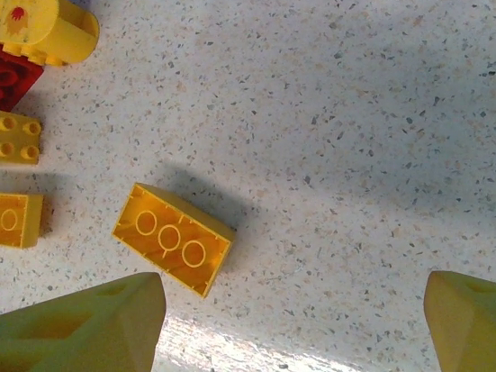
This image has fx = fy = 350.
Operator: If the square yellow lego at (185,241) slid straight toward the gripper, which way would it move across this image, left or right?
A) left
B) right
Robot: B) right
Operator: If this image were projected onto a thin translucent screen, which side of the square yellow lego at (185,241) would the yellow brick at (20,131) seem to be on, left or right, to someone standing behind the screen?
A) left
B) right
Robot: B) right
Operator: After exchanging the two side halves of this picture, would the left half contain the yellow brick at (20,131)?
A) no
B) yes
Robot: A) no
